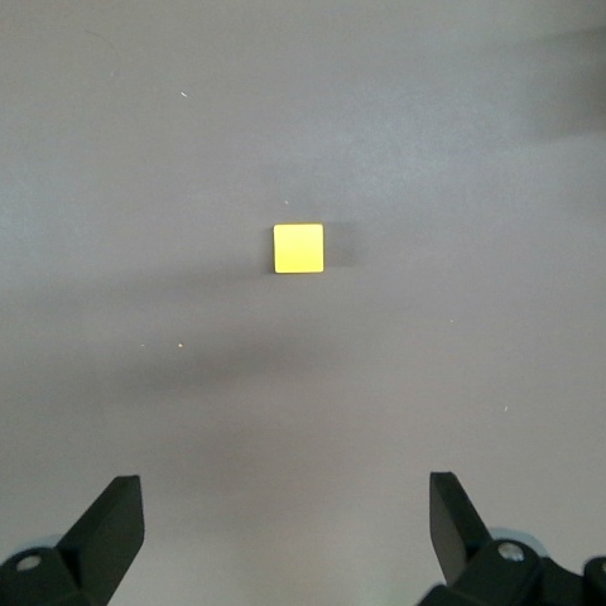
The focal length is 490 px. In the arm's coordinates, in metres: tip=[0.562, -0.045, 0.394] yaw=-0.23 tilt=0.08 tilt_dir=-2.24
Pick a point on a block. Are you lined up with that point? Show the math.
Block: at (297, 240)
Spot straight below the gripper: (317, 292)
Error right in the image ~ -0.018 m
Error up in the image ~ 0.061 m
Image right, in the arm's axes = (cos(yaw), sin(yaw)) = (cos(-0.23), sin(-0.23)) = (0.974, -0.228)
Image up, in the arm's axes = (-sin(yaw), cos(yaw)) = (0.228, 0.974)
Move = error right * image right + error up * image up = -0.018 * (0.974, -0.228) + 0.061 * (0.228, 0.974) = (-0.004, 0.064) m
Target = tip + move = (0.562, -0.045) + (-0.004, 0.064) = (0.558, 0.019) m
Distance to move = sqrt((-0.004)**2 + 0.064**2) = 0.064 m
Lined up (within 0.02 m)? 0.064 >= 0.02, so no
